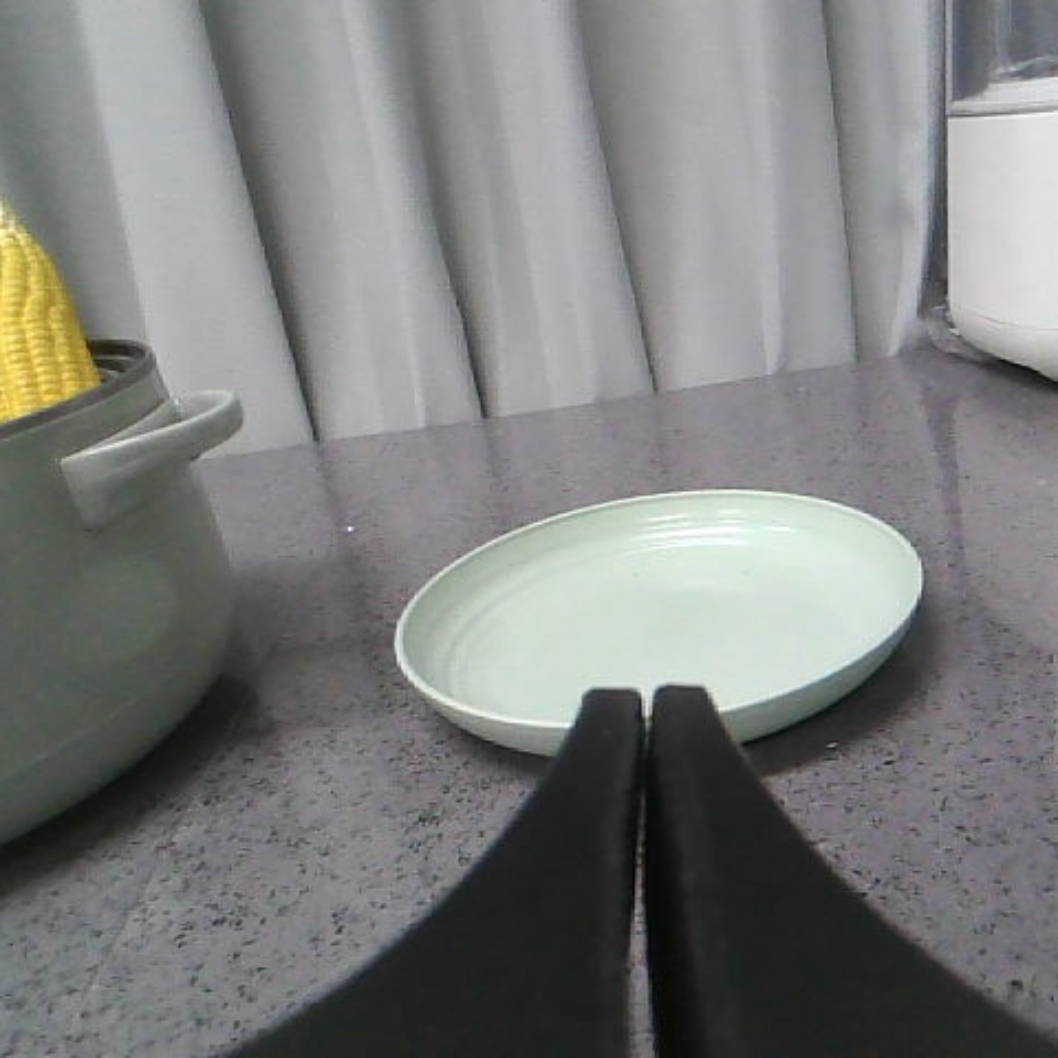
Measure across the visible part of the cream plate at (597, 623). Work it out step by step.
True size ≈ 19.1 cm
Opposite edges: (394, 637), (916, 602)
Size in the image = √((916 − 394)² + (637 − 602)²) = 523 px
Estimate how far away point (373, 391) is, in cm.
81.4
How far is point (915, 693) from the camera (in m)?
0.38
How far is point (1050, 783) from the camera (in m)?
0.32
